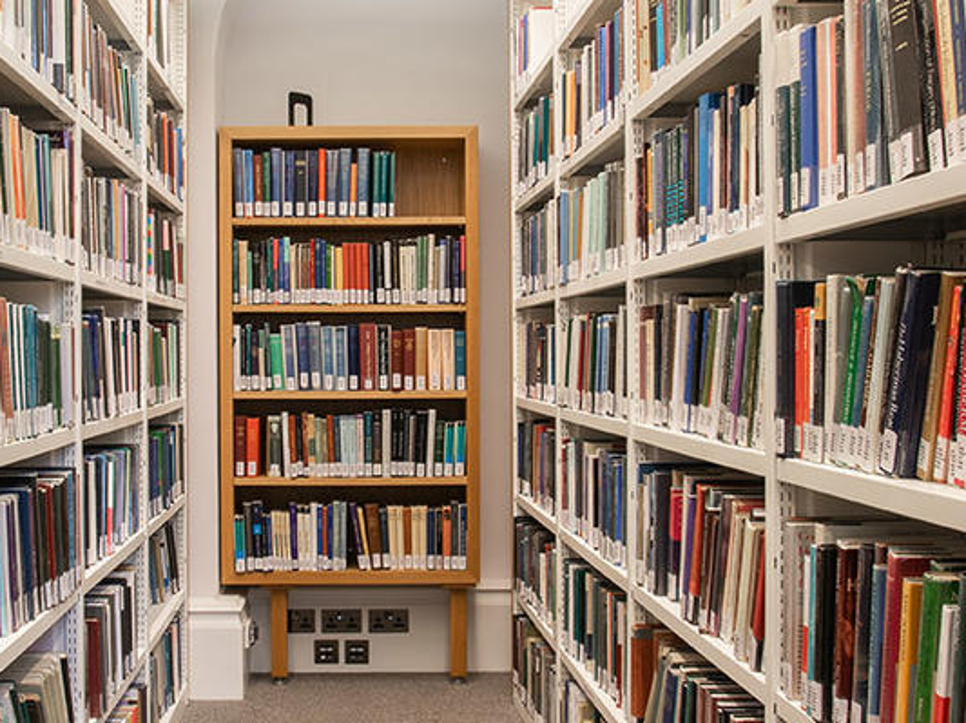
How far off is the blue book at x=809, y=120 from whoever took this picture? Use a full sentence.
Seen from the camera, the blue book at x=809, y=120 lies at a depth of 1.74 m.

Which is the more distant of the library bookshelf at x=414, y=214 and the black book at x=910, y=370? Use a full sentence.
From the camera's viewpoint, the farther of the library bookshelf at x=414, y=214 and the black book at x=910, y=370 is the library bookshelf.

Depth reading at the red book at x=948, y=386? Use a full sentence.
The depth at the red book at x=948, y=386 is 1.45 m.

Is the gap between the camera and the spot at x=336, y=452 smaller than 7.9 m?
yes

In the actual world, the black book at x=910, y=370 is how far from the blue book at x=809, y=120? Use a full sentence.
The straight-line distance between the black book at x=910, y=370 and the blue book at x=809, y=120 is 0.41 m.

Is the spot at x=923, y=370 farther from the camera than the spot at x=294, y=323, or is it the other way around? Use a full sentence.
Comparing the spot at x=923, y=370 with the spot at x=294, y=323, the object at greater depth is the spot at x=294, y=323.

How far away from the viewer does the spot at x=316, y=42 sit? Use a full sentence.
The spot at x=316, y=42 appears at a camera distance of 4.40 m.

Report the point-to-point distance between the library bookshelf at x=414, y=214 and the red book at x=948, y=386. Use a full sentence.
The segment joining the library bookshelf at x=414, y=214 and the red book at x=948, y=386 has a length of 3.07 m.

